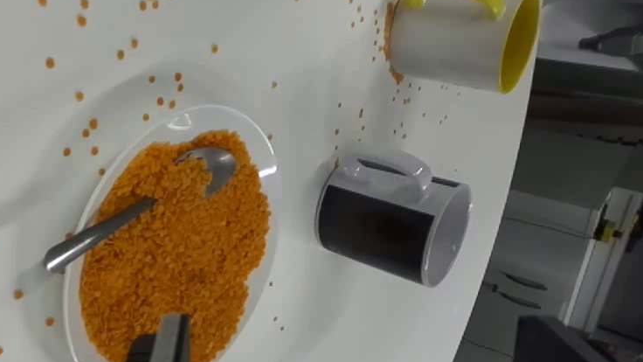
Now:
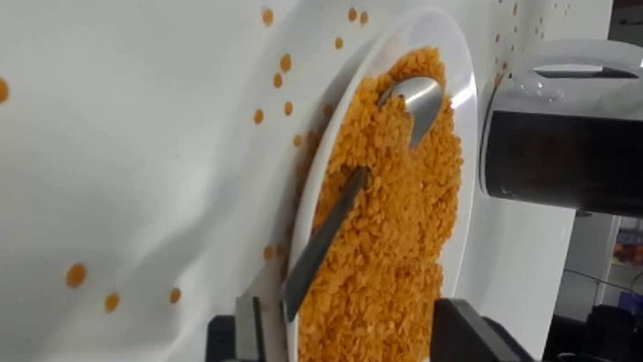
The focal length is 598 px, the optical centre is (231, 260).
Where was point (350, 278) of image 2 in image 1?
[140, 269]
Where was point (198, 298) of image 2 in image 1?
[5, 249]
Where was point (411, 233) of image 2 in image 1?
[207, 253]
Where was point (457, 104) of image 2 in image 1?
[266, 172]
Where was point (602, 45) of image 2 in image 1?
[393, 151]
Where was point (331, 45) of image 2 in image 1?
[138, 117]
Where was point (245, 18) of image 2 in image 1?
[58, 95]
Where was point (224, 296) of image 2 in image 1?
[28, 256]
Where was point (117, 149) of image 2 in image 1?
out of view
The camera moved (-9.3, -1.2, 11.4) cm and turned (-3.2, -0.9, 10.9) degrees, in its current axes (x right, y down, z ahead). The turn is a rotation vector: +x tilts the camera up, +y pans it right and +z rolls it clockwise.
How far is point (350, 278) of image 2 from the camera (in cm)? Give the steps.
Match in image 1: (140, 269)
Lens distortion: small
Without the rotation = (140, 269) rotated by (3.2, 0.9, -10.9) degrees = (150, 252)
Disparity in x = 150 - 350 = -200 px
Pixels from centre = 150 - 231 = -81 px
Depth = (focal length * move right - pixels from centre * move ahead) / disparity = (598 * (-9.3) - (-81) * 11.4) / (-200) = (-5561.4 - (-923.4)) / (-200) = -4638 / (-200) = 23.2 cm
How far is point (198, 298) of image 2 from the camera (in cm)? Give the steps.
Match in image 1: (5, 249)
Lens distortion: small
Without the rotation = (5, 249) rotated by (3.2, 0.9, -10.9) degrees = (14, 258)
Disparity in x = 14 - 198 = -184 px
Pixels from centre = 14 - 231 = -217 px
Depth = (focal length * move right - pixels from centre * move ahead) / disparity = (598 * (-9.3) - (-217) * 11.4) / (-184) = (-5561.4 - (-2473.8)) / (-184) = -3087.6 / (-184) = 16.8 cm
